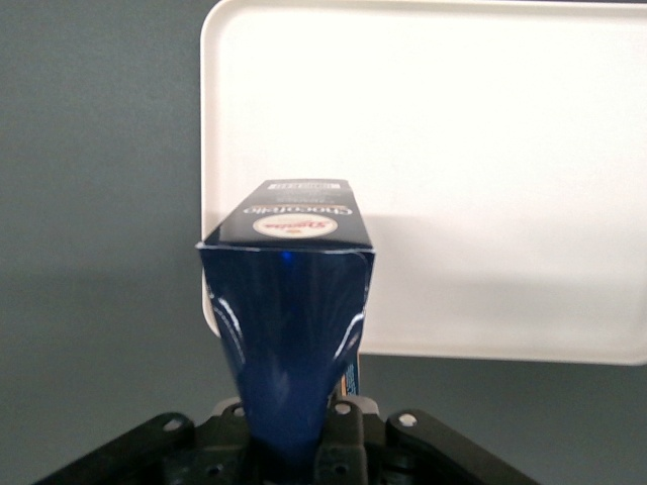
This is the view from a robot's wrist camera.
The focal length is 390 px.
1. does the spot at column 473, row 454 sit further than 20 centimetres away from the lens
nope
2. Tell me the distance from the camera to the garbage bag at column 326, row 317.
I don't see the garbage bag anywhere in the frame.
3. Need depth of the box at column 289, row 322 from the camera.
7.8 centimetres
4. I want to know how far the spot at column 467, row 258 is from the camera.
28.2 centimetres
